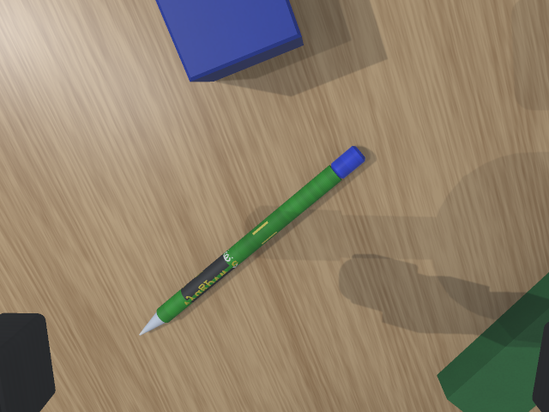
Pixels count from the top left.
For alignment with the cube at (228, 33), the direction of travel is left.
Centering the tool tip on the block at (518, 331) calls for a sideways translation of 9 cm right.
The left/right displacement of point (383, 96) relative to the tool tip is 3 cm right.
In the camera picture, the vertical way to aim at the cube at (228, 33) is up.
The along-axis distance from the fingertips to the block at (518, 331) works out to 8 cm.
